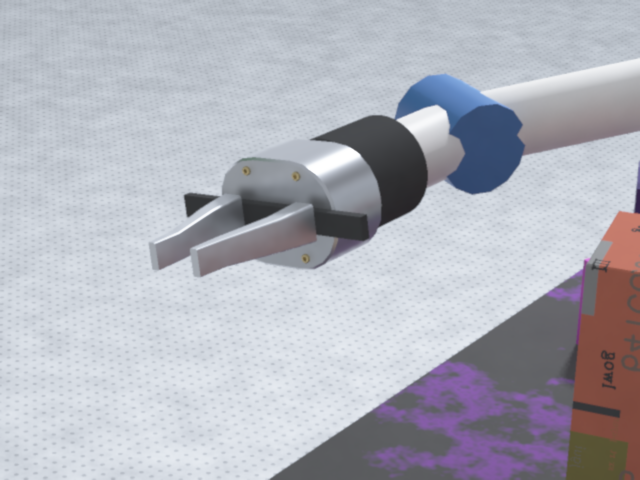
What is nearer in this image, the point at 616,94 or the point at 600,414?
the point at 600,414

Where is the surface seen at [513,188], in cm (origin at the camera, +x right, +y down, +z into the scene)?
(37.8, -10.1, 335.3)

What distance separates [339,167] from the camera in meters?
0.88

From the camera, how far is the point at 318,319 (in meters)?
2.79

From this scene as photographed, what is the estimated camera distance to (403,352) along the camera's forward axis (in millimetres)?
2693

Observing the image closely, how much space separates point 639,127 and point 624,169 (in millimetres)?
2492

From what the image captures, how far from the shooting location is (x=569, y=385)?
44.63 inches

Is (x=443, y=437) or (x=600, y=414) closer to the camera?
(x=600, y=414)

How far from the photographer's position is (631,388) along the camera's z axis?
82.4 centimetres

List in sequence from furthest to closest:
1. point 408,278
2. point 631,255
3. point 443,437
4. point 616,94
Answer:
1. point 408,278
2. point 443,437
3. point 616,94
4. point 631,255

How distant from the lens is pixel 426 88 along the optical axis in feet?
3.34

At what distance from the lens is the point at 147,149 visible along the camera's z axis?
350.1 cm

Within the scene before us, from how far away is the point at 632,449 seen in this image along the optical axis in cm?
83.5

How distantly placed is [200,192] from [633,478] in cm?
248.9

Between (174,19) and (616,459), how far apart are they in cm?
363.8

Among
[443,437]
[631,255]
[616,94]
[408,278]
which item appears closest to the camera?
[631,255]

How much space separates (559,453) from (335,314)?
1765mm

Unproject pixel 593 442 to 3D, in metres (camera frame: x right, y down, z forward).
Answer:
(0.134, 0.099, 0.842)

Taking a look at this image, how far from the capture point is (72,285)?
289.0cm

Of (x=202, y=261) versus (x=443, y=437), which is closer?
(x=202, y=261)

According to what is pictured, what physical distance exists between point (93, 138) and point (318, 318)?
3.117ft

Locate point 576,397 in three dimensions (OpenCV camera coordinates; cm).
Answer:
(12.5, 7.7, 83.6)

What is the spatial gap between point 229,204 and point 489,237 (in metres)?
2.26
